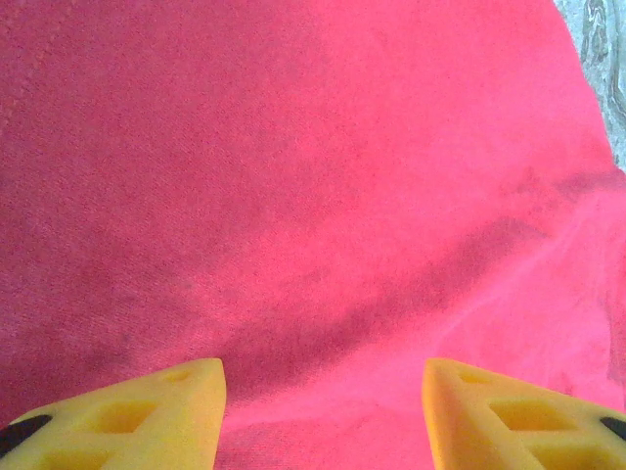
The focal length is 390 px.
Question: What is the Euclidean distance between the surface at column 30, row 84 and the surface at column 5, row 140? I need it in cm. Number only.
Answer: 1.3

Question: What's the depth of the surface at column 5, row 140 in this frame? I need it in cm. Number only.
Answer: 7.8

Question: How far are the surface at column 324, row 244 and the surface at column 18, row 321 from each other? I need it in cm. Number only.
Answer: 8.7

Question: From the camera's point of view, is the surface at column 30, row 84 more than 4 centimeters away? Yes or no?
Answer: Yes.

